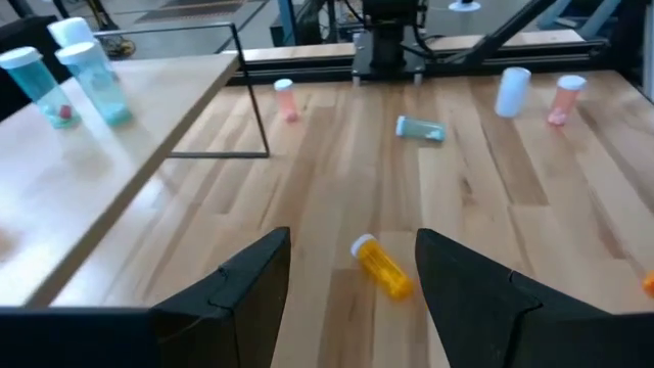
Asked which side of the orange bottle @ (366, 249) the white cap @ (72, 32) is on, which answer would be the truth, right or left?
left

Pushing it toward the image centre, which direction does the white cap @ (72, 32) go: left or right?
right

